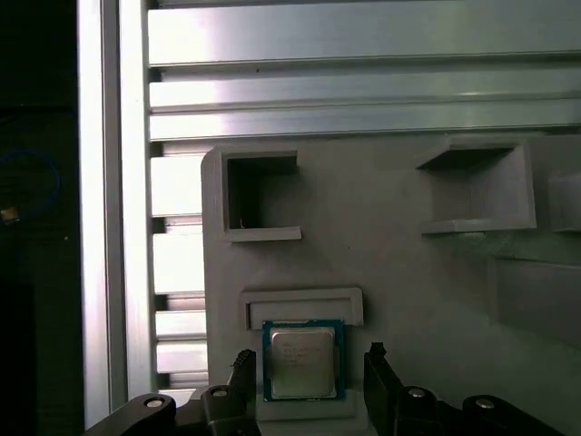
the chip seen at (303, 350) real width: 0.04 m
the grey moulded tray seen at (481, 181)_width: 0.05 m
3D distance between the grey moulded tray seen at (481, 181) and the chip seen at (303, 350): 0.11 m
